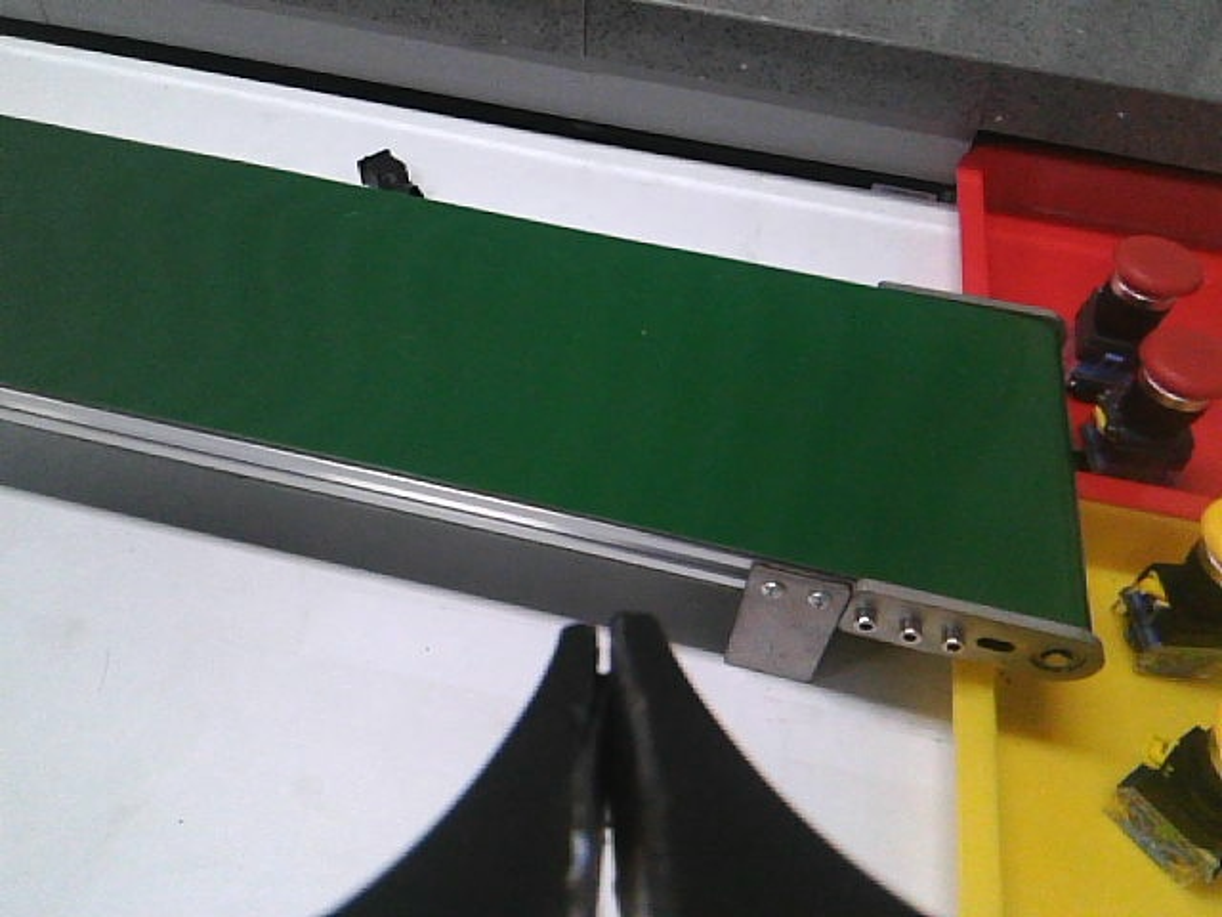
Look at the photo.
* **the red-capped button at column 1159, row 268 real width:** 3.5 centimeters
* **nearest to cam (the yellow tray at column 1045, row 746|the red tray at column 1045, row 214):** The yellow tray
* **which farther the red-capped button at column 1159, row 268 or the green conveyor belt at column 760, row 411:** The red-capped button
* **the red-capped button at column 1159, row 268 to the red tray at column 1045, row 214 straight line:** 14.3 centimeters
